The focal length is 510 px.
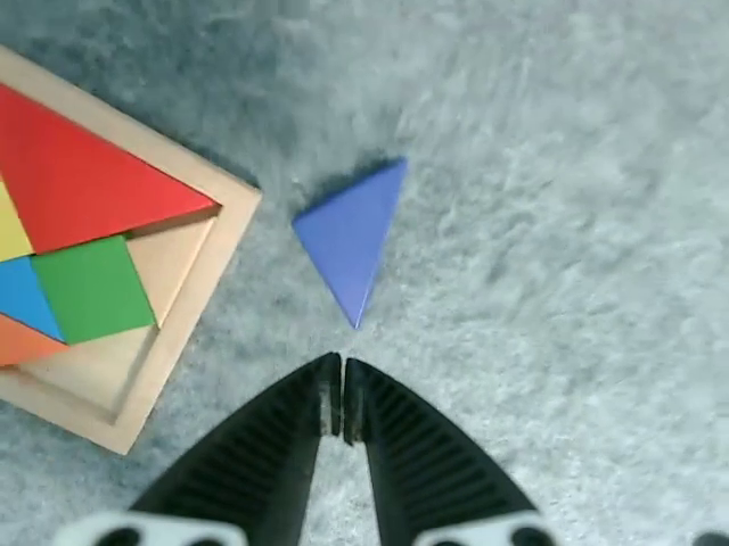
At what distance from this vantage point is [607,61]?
0.588ft

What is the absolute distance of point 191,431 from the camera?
8.43 inches

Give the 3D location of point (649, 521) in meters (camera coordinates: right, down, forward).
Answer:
(0.121, 0.110, 0.228)

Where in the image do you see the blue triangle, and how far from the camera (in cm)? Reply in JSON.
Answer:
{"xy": [347, 233], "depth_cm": 19.0}

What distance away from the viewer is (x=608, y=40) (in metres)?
0.177

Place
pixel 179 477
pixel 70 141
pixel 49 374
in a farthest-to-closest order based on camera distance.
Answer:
pixel 49 374, pixel 70 141, pixel 179 477

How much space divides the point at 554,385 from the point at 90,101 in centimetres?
20.1

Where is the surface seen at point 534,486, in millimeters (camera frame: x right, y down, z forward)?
(68, 92, 223)

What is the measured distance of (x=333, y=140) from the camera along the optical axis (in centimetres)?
18.5

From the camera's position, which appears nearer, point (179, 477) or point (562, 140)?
point (179, 477)

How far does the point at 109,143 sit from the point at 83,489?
0.148 metres

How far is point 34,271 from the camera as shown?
0.609ft

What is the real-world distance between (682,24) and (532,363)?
0.133 metres

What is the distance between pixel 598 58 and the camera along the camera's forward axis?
0.586ft

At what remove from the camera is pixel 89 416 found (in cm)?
20.3

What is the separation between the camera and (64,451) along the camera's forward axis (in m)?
0.216

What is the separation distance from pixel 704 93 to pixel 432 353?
5.38 inches

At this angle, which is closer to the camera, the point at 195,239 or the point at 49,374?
the point at 195,239
